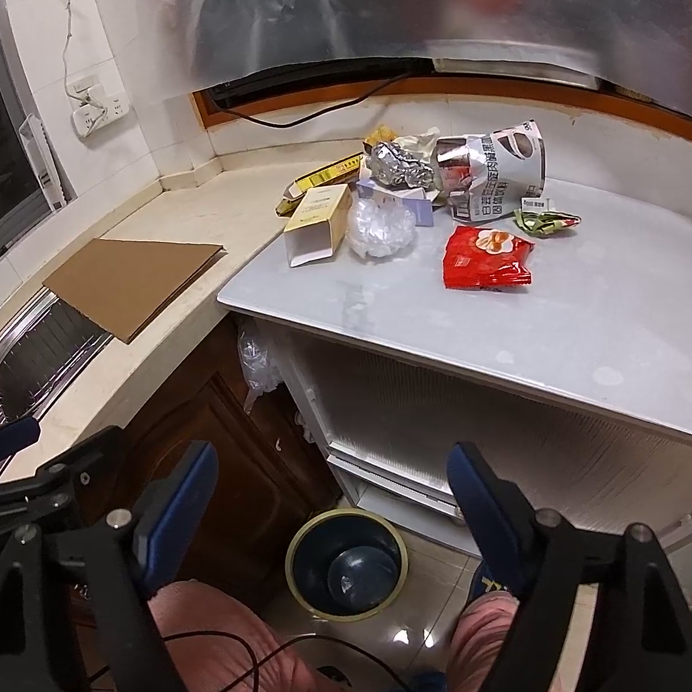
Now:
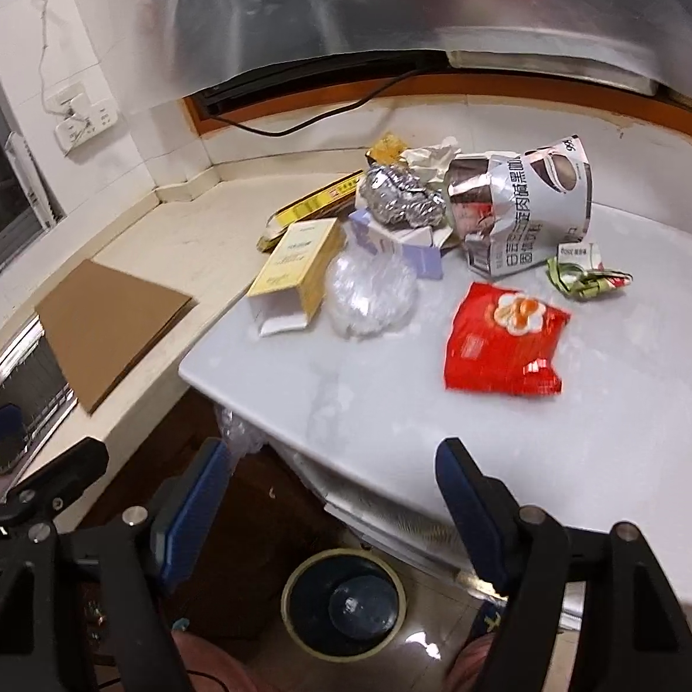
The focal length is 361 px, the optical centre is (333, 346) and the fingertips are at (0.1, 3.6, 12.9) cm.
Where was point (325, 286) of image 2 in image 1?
[347, 223]
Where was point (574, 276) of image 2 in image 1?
[535, 220]
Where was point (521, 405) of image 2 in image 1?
[503, 296]
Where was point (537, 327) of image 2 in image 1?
[508, 249]
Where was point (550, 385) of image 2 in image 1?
[522, 277]
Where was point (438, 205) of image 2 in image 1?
[428, 172]
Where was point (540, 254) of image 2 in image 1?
[508, 207]
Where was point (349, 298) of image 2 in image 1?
[368, 229]
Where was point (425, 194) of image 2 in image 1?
[418, 163]
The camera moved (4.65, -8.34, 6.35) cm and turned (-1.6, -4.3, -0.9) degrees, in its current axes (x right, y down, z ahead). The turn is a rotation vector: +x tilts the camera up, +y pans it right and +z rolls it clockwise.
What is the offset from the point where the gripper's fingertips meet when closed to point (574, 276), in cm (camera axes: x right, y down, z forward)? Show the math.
In image 1: (535, 220)
Lens distortion: too large to triangulate
Depth by eye ≈ 24.8 cm
Right of the camera ≈ 20.2 cm
Down from the camera ≈ -5.8 cm
From the fingertips = (right, down, depth) - fingertips = (20.2, -5.8, 24.8) - (0.1, 3.6, 12.9) = (20.1, -9.4, 11.9) cm
Would closing now pinch that exact spot? no
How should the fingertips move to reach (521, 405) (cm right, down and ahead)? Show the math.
In image 1: (503, 296)
Lens distortion: too large to triangulate
Depth by eye ≈ 19.9 cm
Right of the camera ≈ 11.7 cm
Down from the camera ≈ 3.6 cm
From the fingertips = (right, down, depth) - fingertips = (11.7, 3.6, 19.9) - (0.1, 3.6, 12.9) = (11.6, 0.0, 7.0) cm
Would closing now pinch that exact spot? no
